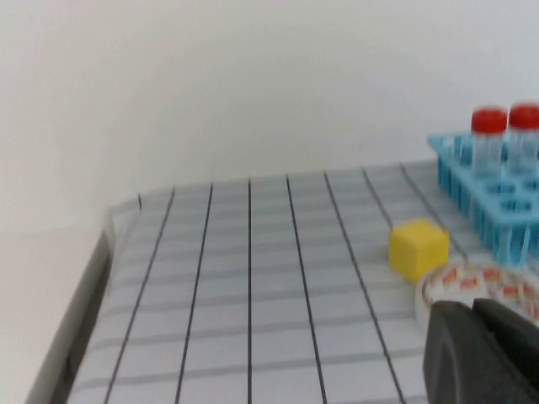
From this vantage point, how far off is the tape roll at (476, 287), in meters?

It's 0.432m away.

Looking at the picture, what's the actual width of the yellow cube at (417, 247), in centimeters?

Best guess: 5.7cm.

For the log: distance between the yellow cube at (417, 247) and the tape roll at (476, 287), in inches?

Estimated: 2.4in.

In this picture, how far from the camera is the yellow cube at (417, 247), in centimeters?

I'd say 42.7cm.

